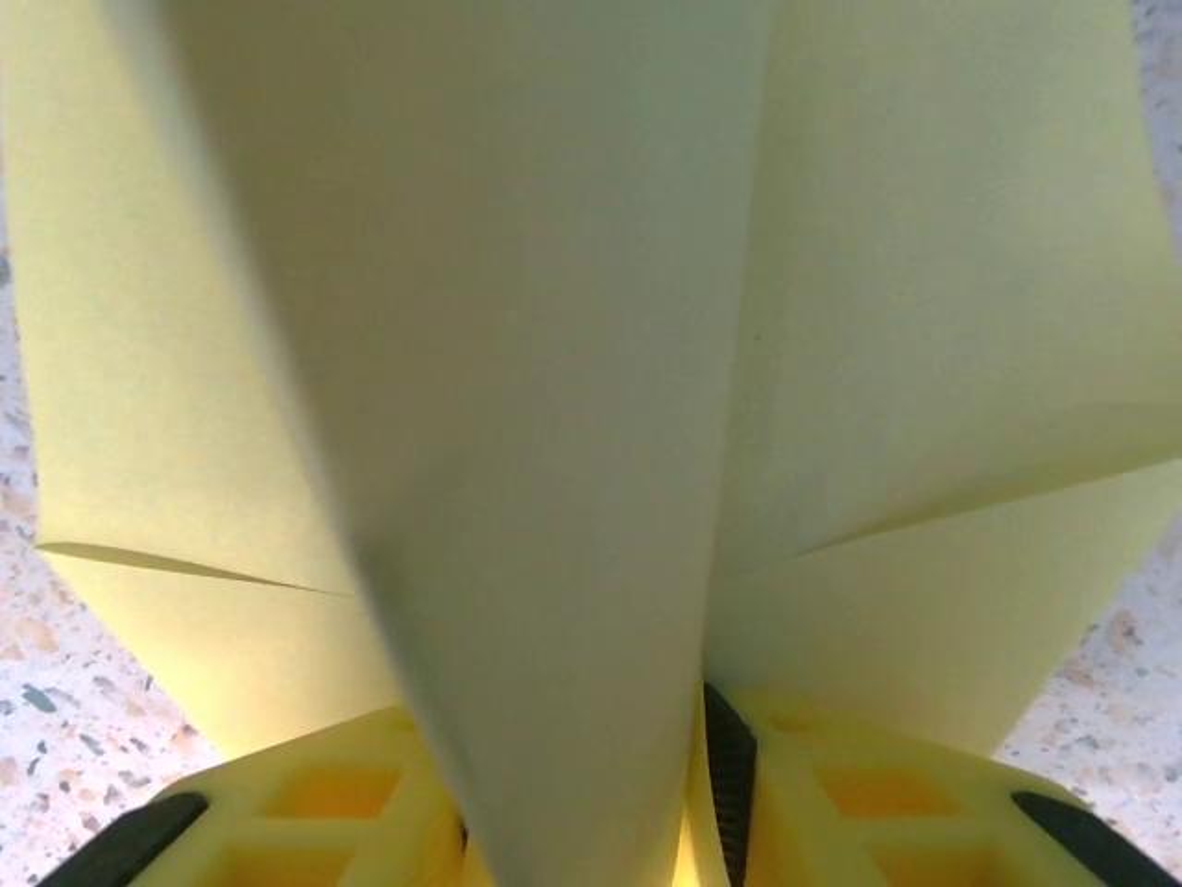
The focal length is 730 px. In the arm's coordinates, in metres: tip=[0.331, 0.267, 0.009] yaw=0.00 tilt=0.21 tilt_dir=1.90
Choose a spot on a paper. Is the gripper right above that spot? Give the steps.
Paper: at (383, 300)
Going straight down, the gripper lands at: (604, 719)
Gap right in the image ≈ -0.022 m
Gap up in the image ≈ 0.054 m
Image right, in the arm's axes = (cos(yaw), sin(yaw)) = (cos(0.00), sin(0.00)) = (1.000, 0.000)
Image up, in the arm's axes = (-sin(yaw), cos(yaw)) = (0.000, 1.000)
Move = gap right × image right + gap up × image up = -0.022 × (1.000, 0.000) + 0.054 × (0.000, 1.000) = (-0.022, 0.054) m
New position = tip + move = (0.331, 0.267) + (-0.022, 0.054) = (0.309, 0.321) m
Length of the move = √((-0.022)² + 0.054²) = 0.058 m
Lined up (within 0.02 m)? 0.058 ≥ 0.02, so no
